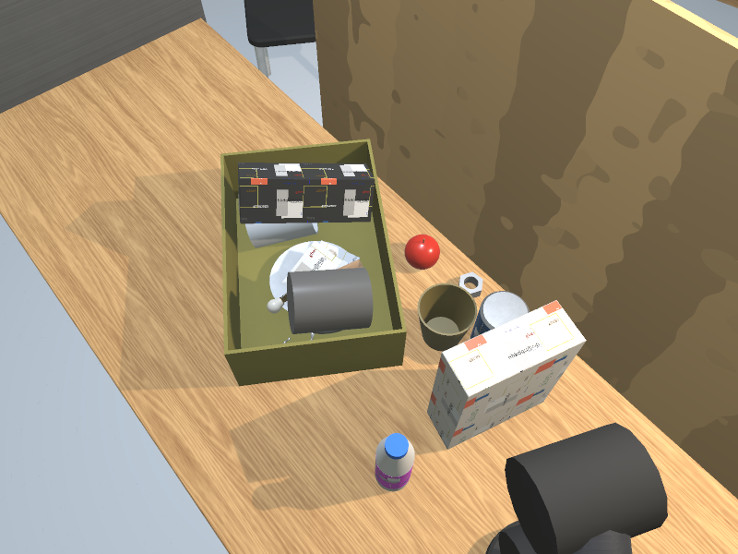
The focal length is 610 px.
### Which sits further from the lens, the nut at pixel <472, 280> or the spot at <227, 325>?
nut at pixel <472, 280>

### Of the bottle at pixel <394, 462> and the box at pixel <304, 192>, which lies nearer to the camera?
bottle

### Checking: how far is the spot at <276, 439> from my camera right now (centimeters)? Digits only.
92.2

